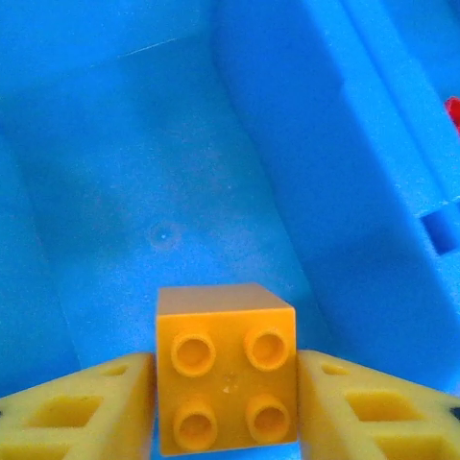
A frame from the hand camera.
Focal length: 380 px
The rounded yellow brick @ (x=196, y=429) vs the blue bin @ (x=107, y=153), closer to tool tip? Answer: rounded yellow brick
The orange-yellow lego @ (x=226, y=336): how do the jaws need to move on all three axes to get there in meters? Digits only. Positive means right and down and forward. Answer: [0.001, -0.015, -0.004]
